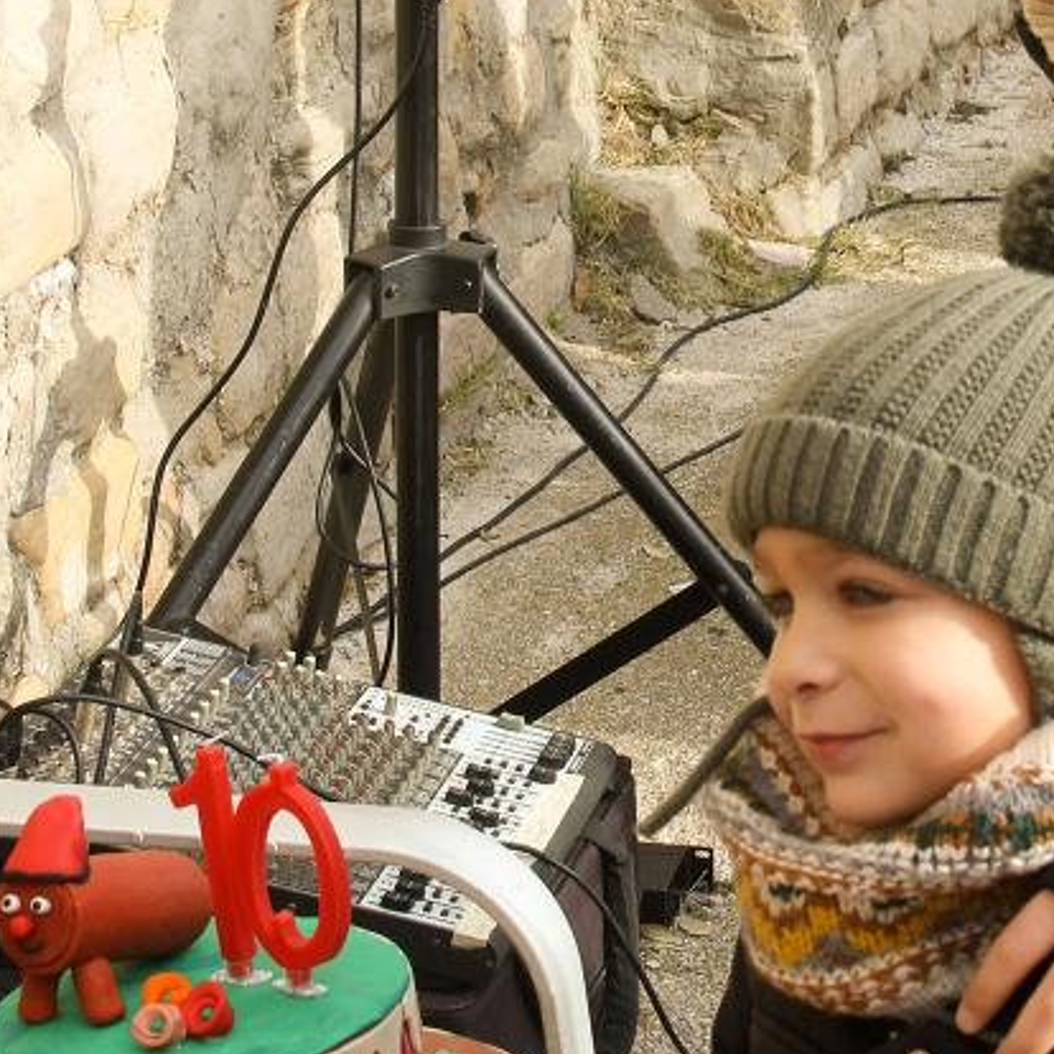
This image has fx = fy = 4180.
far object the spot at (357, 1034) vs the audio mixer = the audio mixer
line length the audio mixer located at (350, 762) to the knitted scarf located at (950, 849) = 3.7 feet
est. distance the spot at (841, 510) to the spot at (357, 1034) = 1.4 feet
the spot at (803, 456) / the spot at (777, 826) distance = 0.5 feet
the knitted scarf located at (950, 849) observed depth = 5.9 feet
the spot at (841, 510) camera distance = 5.9 feet
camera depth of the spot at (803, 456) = 6.0 feet
